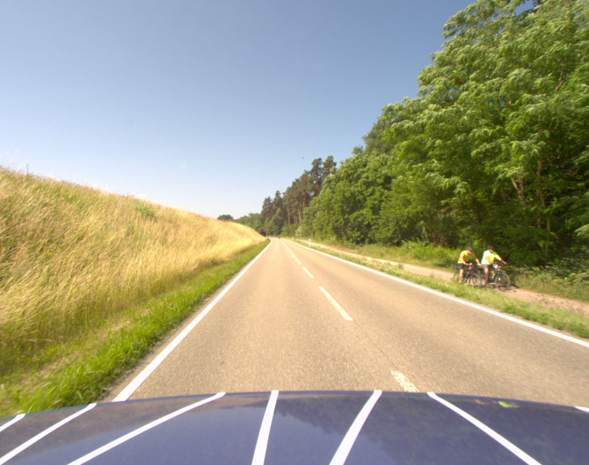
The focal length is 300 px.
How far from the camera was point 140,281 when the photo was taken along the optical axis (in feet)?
28.8

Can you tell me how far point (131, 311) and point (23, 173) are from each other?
33.8ft

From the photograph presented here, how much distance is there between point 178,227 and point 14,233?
15915mm

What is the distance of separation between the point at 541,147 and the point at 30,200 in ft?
55.1

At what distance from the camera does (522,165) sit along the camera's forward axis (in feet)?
35.5

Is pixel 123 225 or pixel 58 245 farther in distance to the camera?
pixel 123 225

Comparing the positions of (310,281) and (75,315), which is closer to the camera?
(75,315)

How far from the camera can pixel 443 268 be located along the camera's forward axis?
2119 centimetres

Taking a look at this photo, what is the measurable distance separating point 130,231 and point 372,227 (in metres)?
28.5

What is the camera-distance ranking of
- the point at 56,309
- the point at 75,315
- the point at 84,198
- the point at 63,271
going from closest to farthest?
the point at 56,309 → the point at 75,315 → the point at 63,271 → the point at 84,198

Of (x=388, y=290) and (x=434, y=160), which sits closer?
(x=388, y=290)

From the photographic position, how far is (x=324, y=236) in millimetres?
74412

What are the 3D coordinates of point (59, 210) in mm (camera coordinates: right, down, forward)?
(-7772, -708, 9538)

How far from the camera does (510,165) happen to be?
35.8 ft

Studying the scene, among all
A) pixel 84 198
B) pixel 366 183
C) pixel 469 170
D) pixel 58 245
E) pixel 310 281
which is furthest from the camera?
pixel 366 183

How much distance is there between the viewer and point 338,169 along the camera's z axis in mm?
44629

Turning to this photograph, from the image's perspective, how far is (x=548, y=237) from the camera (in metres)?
13.2

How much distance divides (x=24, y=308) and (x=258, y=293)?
5.79 meters

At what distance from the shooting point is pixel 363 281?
36.6 ft

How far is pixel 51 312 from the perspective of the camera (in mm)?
5309

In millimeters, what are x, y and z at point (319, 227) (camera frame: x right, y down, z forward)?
(6016, -1077, 76572)

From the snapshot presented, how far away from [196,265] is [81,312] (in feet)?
27.2

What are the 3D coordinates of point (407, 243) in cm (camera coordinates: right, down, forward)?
(1052, 109, 2931)
